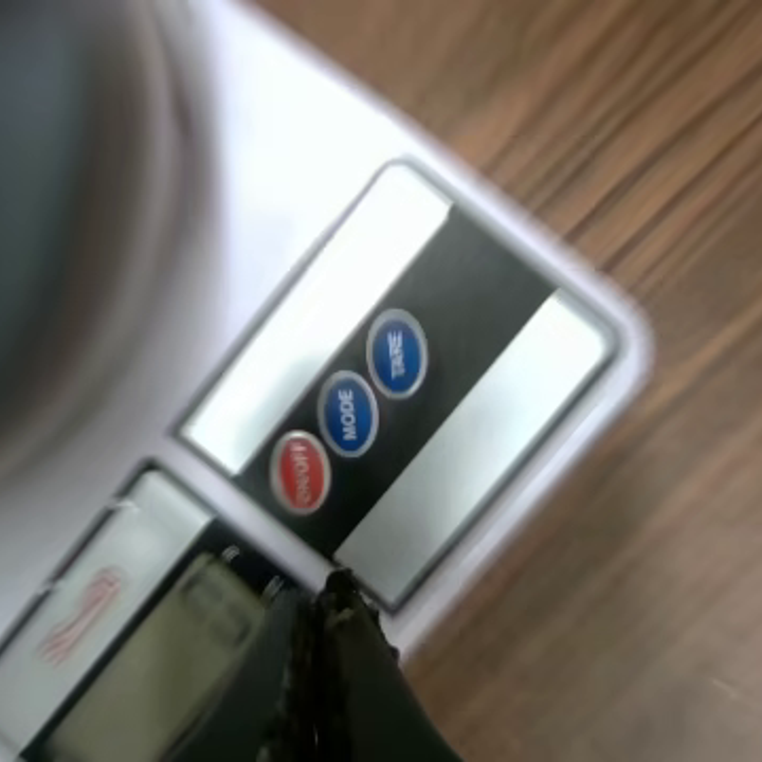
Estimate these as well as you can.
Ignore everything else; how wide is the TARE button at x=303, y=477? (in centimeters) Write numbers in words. One centimetre.
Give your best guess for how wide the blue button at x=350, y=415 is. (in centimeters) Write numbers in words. One centimetre.
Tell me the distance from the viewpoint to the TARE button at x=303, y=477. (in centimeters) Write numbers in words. Thirteen centimetres.
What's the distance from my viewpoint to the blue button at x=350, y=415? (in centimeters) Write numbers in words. Thirteen centimetres.
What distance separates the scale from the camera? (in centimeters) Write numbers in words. Thirteen centimetres.
